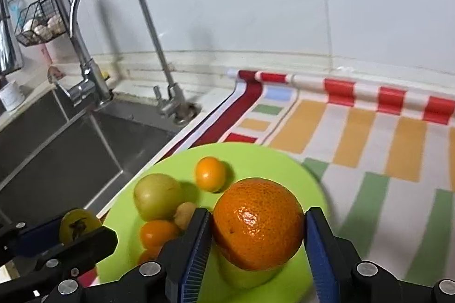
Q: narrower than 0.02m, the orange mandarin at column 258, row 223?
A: no
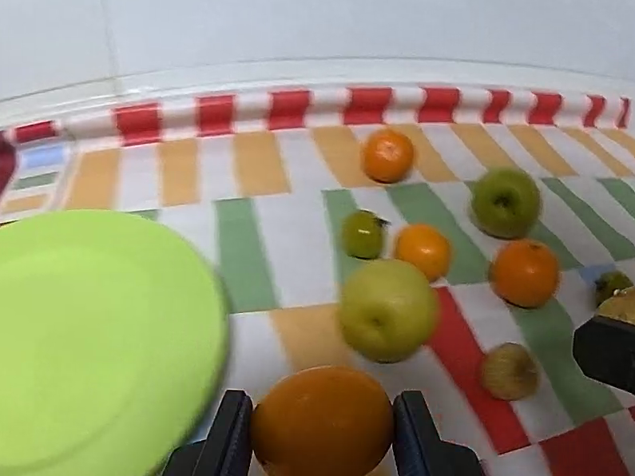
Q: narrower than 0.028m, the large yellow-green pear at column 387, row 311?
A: no
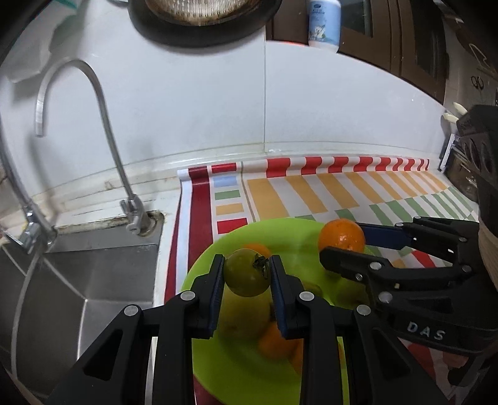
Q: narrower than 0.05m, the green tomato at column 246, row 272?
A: yes
